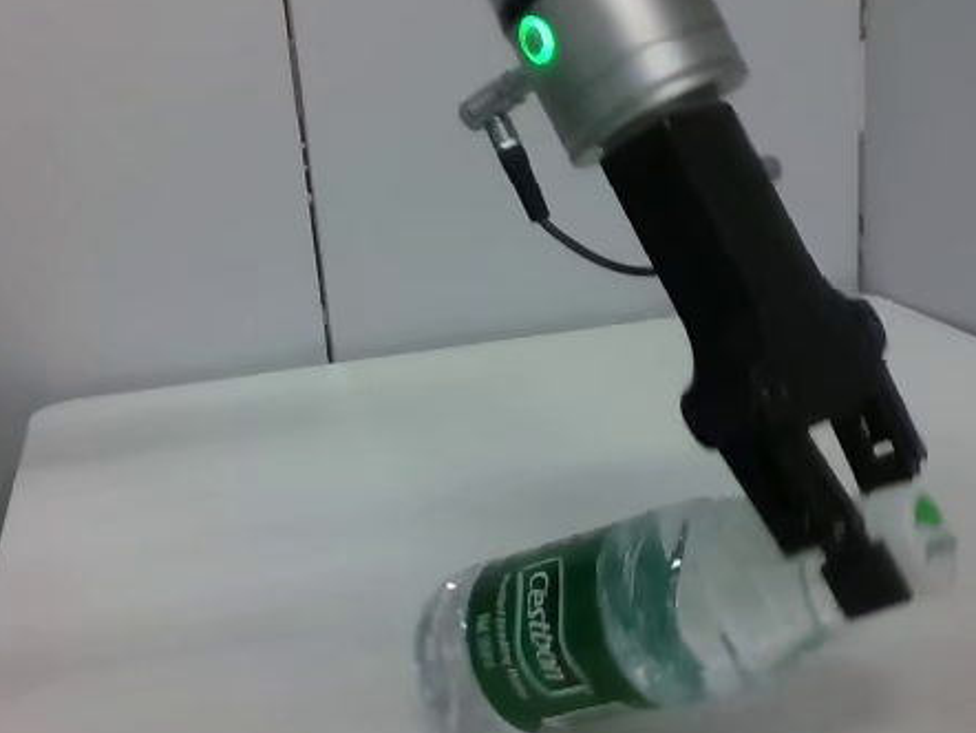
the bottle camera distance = 388mm
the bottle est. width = 56mm
